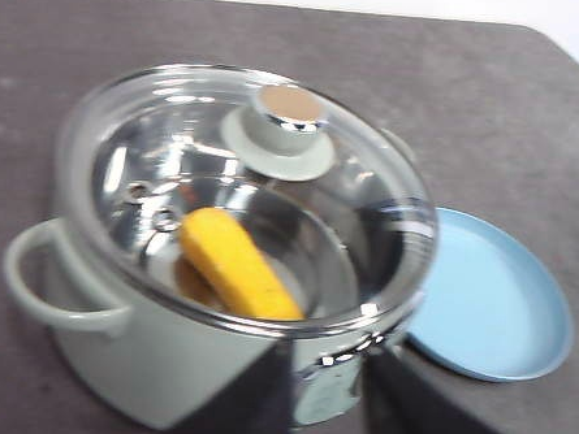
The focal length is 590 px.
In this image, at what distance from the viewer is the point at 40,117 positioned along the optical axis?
0.57 m

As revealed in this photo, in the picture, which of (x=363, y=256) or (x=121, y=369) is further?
(x=363, y=256)

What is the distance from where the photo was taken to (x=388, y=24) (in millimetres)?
966

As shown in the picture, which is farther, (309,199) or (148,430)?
(309,199)

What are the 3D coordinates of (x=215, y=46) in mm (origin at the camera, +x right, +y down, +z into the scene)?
(-92, -214, 752)

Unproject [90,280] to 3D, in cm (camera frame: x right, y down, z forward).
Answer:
(-10.1, 3.2, 30.9)

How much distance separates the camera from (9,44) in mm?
637

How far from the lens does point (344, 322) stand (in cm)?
31.5

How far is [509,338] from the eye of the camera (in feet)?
1.70

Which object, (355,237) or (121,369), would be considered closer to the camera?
(121,369)

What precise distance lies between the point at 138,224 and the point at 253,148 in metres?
0.11

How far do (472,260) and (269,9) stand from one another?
49.9cm

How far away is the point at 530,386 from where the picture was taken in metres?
0.49

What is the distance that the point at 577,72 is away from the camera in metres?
1.06

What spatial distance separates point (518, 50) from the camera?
1053mm

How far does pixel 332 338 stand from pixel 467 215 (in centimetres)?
34.4

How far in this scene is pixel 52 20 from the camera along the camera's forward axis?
2.268ft

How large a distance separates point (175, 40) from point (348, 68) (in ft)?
0.77

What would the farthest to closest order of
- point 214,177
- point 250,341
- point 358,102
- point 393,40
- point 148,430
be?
1. point 393,40
2. point 358,102
3. point 214,177
4. point 250,341
5. point 148,430

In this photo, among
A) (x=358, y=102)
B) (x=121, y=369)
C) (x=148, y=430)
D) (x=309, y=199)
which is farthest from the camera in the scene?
(x=358, y=102)

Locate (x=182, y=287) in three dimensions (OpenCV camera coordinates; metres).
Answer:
(-0.074, 0.049, 0.414)

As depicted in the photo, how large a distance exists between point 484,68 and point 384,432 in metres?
0.92

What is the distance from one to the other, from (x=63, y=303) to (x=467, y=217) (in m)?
0.41
